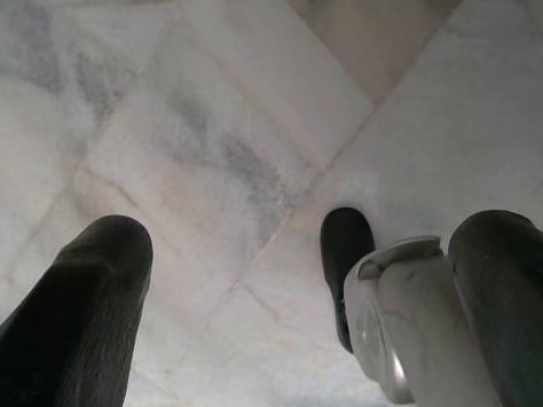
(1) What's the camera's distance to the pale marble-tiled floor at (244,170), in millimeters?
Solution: 577 millimeters
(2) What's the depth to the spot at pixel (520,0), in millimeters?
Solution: 539 millimeters
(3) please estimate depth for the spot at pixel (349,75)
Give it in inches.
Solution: 22.0 inches
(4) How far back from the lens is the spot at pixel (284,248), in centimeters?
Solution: 57.7 centimeters
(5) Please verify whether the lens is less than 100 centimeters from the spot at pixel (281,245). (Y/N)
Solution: Y
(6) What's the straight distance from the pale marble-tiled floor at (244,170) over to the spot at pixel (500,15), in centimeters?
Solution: 34.8 centimeters
